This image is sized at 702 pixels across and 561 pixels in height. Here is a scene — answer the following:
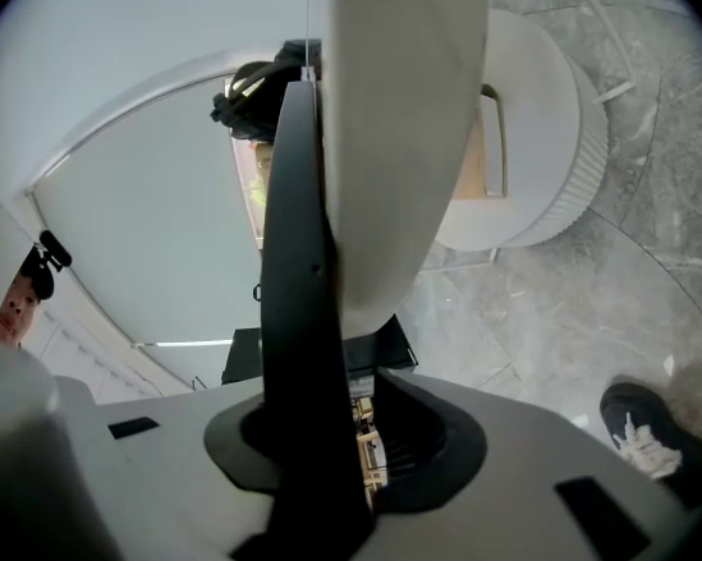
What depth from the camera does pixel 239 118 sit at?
394 millimetres

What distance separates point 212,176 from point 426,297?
1189mm

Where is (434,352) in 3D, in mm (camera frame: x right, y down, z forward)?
(390, 338, 843)

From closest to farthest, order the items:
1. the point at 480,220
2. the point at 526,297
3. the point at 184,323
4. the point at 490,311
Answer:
1. the point at 480,220
2. the point at 526,297
3. the point at 490,311
4. the point at 184,323

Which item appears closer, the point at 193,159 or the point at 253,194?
the point at 193,159

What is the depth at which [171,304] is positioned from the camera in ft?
3.929

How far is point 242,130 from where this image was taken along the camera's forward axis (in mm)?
445

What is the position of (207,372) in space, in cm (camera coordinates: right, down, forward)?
(-182.0, 119.7, 200.0)

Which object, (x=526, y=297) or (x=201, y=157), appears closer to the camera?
(x=526, y=297)

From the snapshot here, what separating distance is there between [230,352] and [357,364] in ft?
2.542

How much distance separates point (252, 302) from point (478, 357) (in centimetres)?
139.9

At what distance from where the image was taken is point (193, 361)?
5.847ft

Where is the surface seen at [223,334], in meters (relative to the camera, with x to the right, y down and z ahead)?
(-1.160, 0.499, 1.536)

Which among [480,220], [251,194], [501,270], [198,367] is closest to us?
[480,220]

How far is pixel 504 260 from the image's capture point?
42.9cm

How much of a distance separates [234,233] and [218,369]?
1.969m

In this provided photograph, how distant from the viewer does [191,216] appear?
2.737ft

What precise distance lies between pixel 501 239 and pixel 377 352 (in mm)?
975

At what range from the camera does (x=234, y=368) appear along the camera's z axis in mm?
959

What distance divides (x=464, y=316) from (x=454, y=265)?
7.28 inches

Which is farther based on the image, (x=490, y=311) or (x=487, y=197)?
(x=490, y=311)

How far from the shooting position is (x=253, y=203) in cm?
94.9

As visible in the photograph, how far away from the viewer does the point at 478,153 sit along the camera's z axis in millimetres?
200
